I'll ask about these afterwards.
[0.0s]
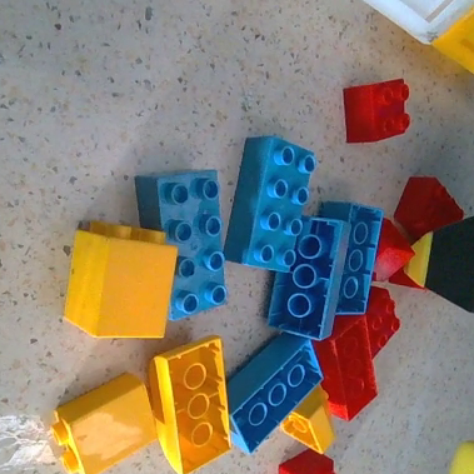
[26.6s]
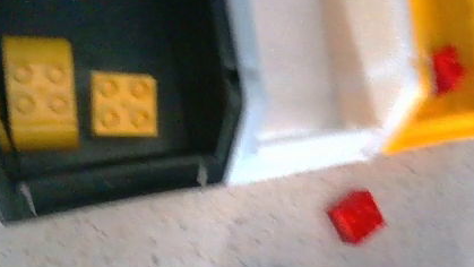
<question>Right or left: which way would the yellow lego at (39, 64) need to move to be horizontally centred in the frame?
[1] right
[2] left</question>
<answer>1</answer>
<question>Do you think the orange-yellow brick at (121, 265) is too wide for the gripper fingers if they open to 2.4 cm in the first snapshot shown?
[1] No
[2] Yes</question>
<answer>2</answer>
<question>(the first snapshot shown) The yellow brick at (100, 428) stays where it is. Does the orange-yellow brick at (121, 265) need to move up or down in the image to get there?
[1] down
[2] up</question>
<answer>1</answer>
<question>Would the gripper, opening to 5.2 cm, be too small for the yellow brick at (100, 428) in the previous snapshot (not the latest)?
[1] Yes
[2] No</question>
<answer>2</answer>
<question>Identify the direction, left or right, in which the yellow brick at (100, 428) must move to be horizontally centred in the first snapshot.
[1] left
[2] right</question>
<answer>2</answer>
